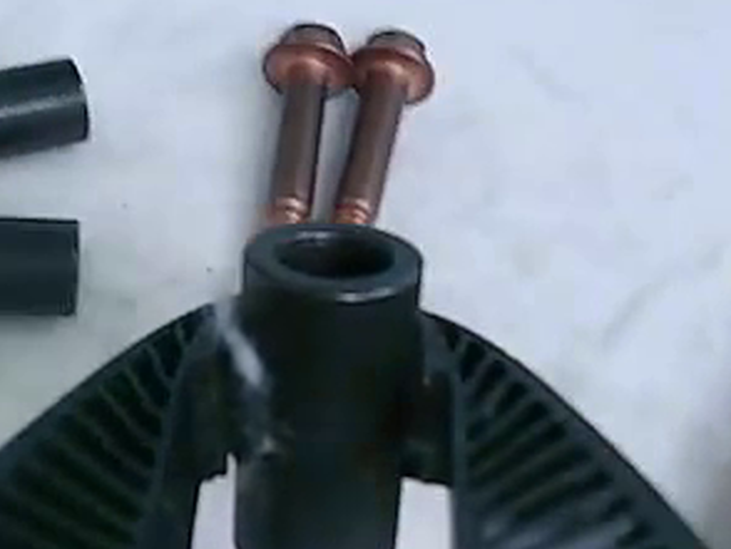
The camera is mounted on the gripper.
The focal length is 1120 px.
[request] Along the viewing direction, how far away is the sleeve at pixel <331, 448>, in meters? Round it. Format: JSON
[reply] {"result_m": 0.13}
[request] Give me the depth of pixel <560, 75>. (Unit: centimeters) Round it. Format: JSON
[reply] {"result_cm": 31}
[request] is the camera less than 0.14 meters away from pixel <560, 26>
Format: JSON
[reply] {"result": false}
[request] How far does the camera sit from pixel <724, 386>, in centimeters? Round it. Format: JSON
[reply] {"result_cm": 27}
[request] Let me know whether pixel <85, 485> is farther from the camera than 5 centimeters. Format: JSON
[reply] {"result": true}
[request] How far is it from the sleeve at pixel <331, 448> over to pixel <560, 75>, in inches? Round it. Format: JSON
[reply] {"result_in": 8}
